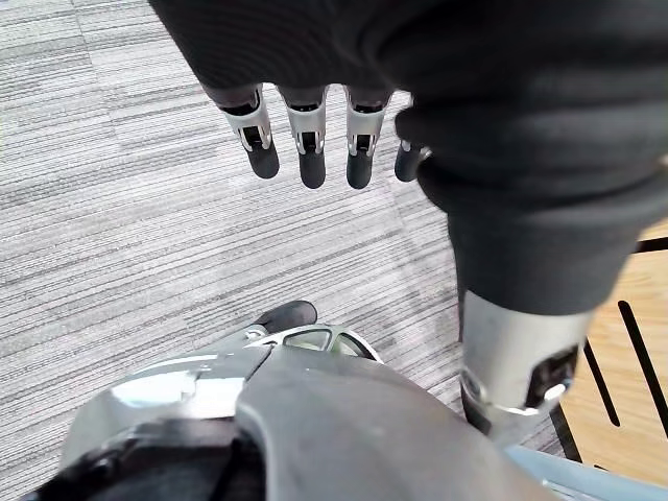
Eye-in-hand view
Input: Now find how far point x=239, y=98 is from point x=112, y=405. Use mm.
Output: ~120 millimeters
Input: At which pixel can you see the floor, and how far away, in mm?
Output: x=126, y=209, 528 millimeters
